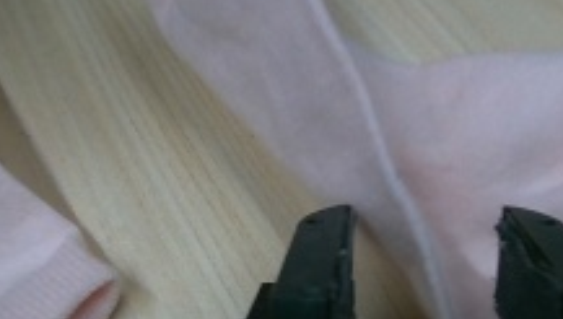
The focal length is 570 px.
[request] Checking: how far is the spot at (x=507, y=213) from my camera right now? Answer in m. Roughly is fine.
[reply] Around 0.09 metres.
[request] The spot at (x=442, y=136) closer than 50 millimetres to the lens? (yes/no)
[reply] no
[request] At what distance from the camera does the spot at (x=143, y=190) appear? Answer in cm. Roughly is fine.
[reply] About 14 centimetres from the camera.
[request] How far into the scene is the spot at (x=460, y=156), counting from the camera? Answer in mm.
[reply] Maybe 107 millimetres.
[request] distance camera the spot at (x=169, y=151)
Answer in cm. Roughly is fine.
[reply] The depth is 15 centimetres.
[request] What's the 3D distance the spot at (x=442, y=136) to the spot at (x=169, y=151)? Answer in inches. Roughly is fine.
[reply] Around 3 inches, point to point.
